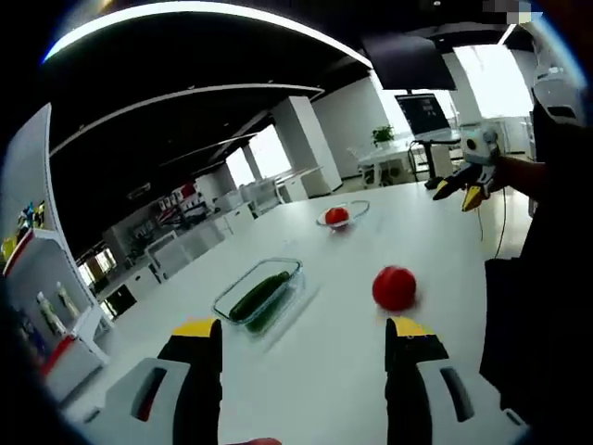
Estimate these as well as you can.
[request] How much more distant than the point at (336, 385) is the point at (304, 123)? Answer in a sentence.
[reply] From the camera, the point at (304, 123) is more distant than the point at (336, 385) by 381.5 cm.
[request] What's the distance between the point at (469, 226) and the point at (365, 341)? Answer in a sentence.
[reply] A string stretched from the point at (469, 226) to the point at (365, 341) would measure 35.6 cm.
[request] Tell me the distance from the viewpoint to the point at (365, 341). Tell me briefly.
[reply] The point at (365, 341) sits 23.2 cm from the camera.
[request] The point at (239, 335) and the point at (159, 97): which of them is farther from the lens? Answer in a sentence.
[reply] As for the point at (239, 335) and the point at (159, 97), the farther away is the point at (159, 97).
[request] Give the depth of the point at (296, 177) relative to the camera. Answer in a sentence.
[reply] The z-distance from the camera to the point at (296, 177) is 330.8 cm.
